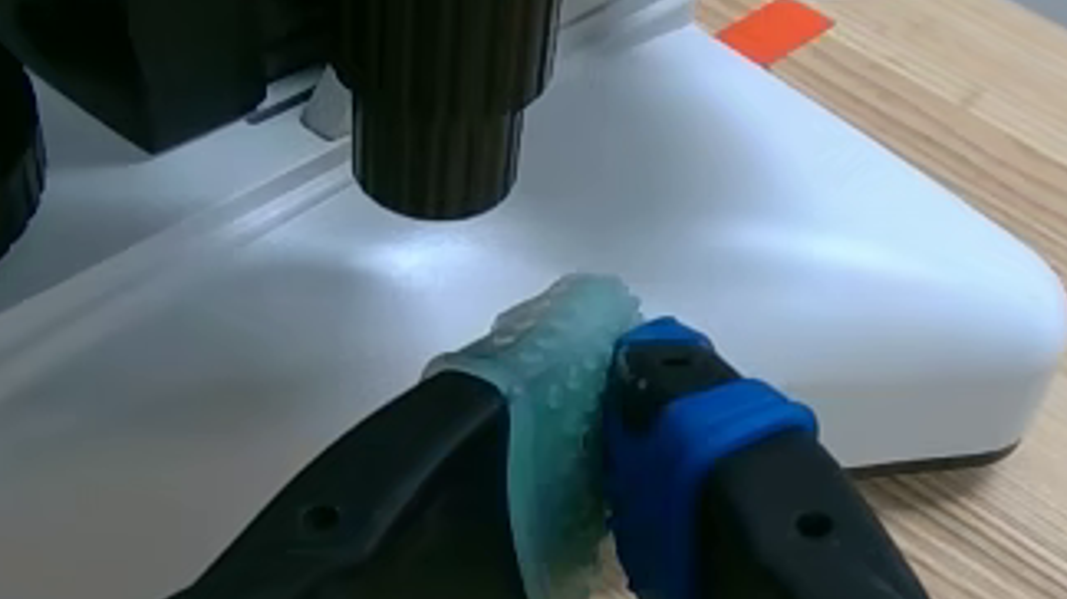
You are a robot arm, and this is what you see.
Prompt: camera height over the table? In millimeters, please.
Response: 197

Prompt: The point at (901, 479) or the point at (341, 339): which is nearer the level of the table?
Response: point at (901, 479)

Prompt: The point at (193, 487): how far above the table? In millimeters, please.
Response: 48

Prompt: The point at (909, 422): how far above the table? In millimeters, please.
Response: 23

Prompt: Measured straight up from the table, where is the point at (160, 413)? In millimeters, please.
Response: 58

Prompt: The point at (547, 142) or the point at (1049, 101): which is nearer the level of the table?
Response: point at (1049, 101)

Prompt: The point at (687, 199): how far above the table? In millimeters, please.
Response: 55

